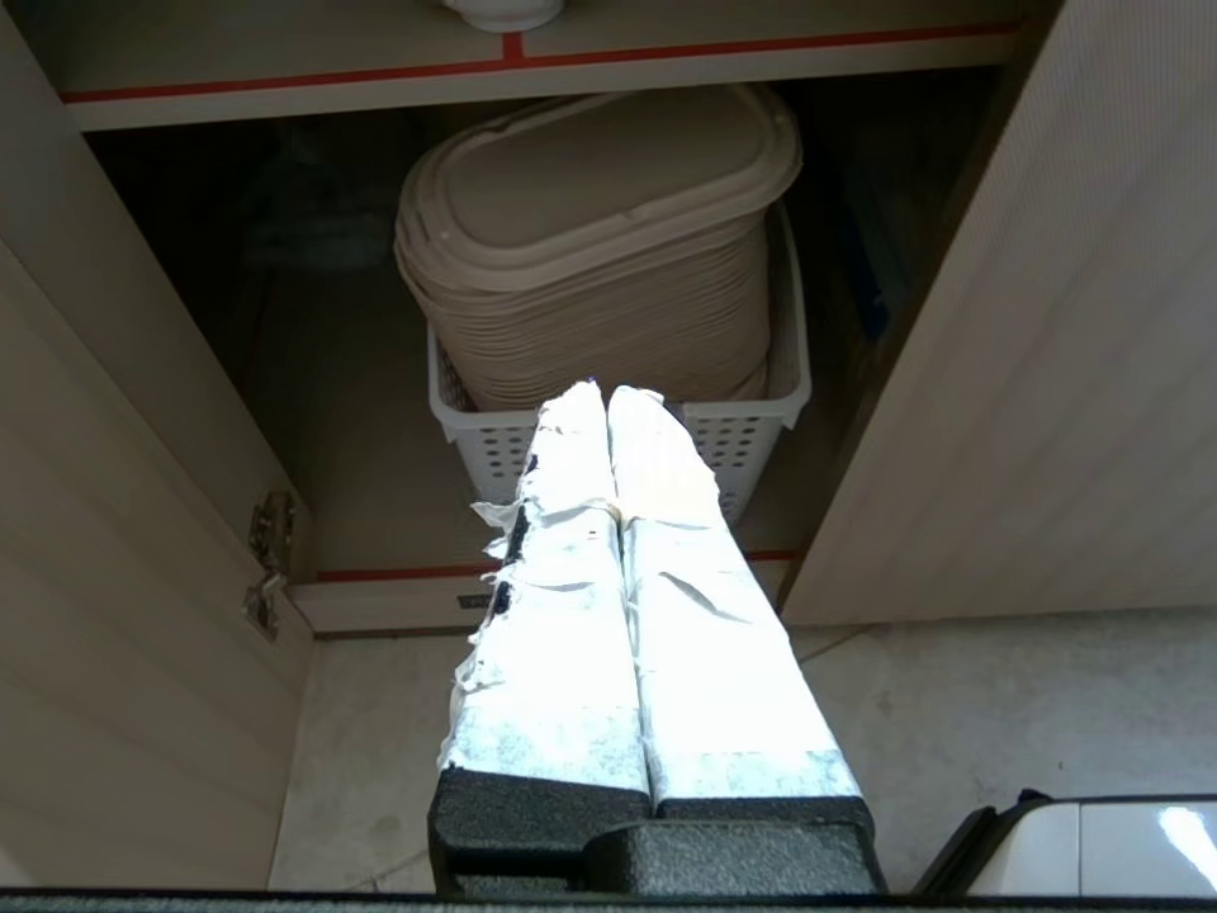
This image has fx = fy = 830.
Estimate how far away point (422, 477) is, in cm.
76.1
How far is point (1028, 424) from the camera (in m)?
0.449
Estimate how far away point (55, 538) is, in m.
0.379
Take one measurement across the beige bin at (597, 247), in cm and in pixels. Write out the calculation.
True span ≈ 22.9 cm
Edges: (397, 256), (766, 241)
Span in pixels = √((766 − 397)² + (256 − 241)²) = 369 px
